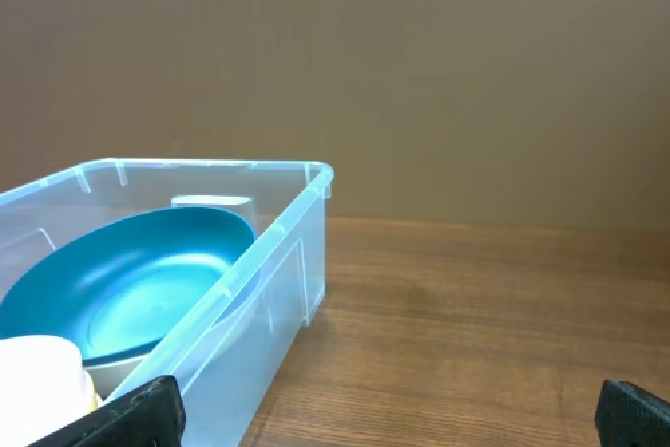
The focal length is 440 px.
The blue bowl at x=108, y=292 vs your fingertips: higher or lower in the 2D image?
The blue bowl at x=108, y=292 is higher in the 2D image.

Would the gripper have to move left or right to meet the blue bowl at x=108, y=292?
To line up with the blue bowl at x=108, y=292, the gripper must shift left.

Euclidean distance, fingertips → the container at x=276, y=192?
The gap from the gripper tips to the container at x=276, y=192 is around 14 inches.

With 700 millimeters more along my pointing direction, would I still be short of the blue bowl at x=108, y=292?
no

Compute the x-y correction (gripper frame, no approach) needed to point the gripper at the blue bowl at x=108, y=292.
Aligning the claw with the blue bowl at x=108, y=292 in the gripper's frame takes 11 inches to the left and 6 inches down.

